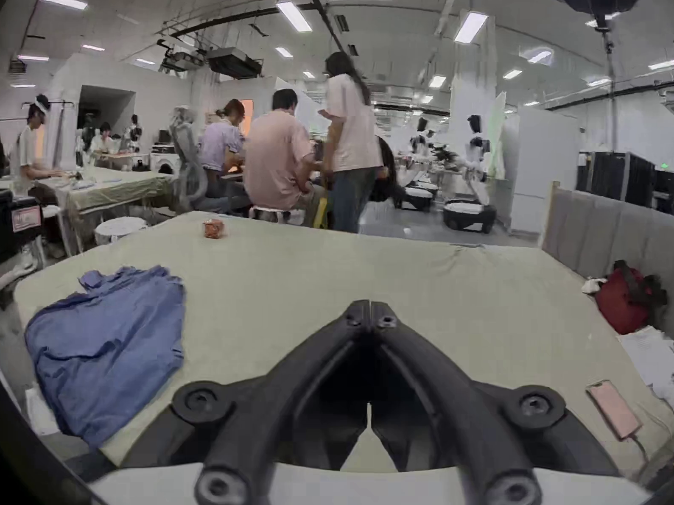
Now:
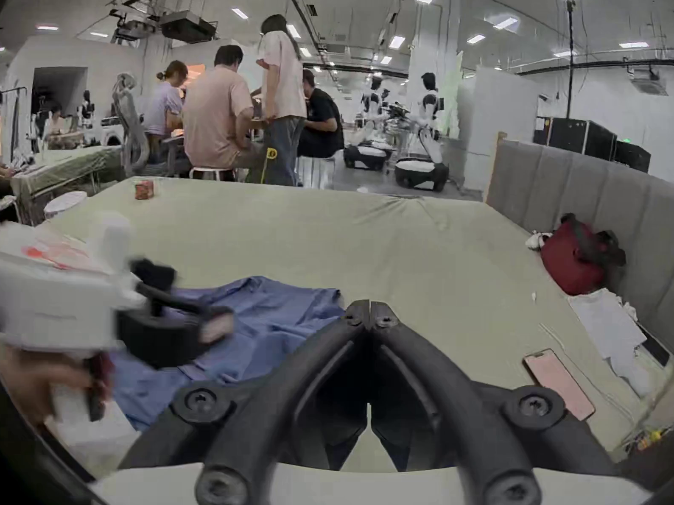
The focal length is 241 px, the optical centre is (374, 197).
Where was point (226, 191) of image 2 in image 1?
[296, 235]
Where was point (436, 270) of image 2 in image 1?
[520, 326]
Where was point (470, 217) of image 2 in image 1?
[535, 269]
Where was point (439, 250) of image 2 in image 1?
[517, 306]
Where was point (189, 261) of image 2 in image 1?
[282, 324]
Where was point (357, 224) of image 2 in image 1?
[440, 282]
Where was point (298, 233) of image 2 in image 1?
[388, 293]
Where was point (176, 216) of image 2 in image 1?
[251, 268]
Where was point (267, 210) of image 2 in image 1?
[348, 266]
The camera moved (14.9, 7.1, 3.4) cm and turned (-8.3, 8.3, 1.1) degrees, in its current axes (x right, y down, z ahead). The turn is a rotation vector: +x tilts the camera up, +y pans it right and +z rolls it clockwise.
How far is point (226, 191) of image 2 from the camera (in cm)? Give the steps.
In image 1: (296, 235)
Lens distortion: too large to triangulate
Estimated depth ≈ 81.4 cm
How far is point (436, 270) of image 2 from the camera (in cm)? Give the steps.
In image 1: (520, 326)
Lens distortion: too large to triangulate
Estimated depth ≈ 52.9 cm
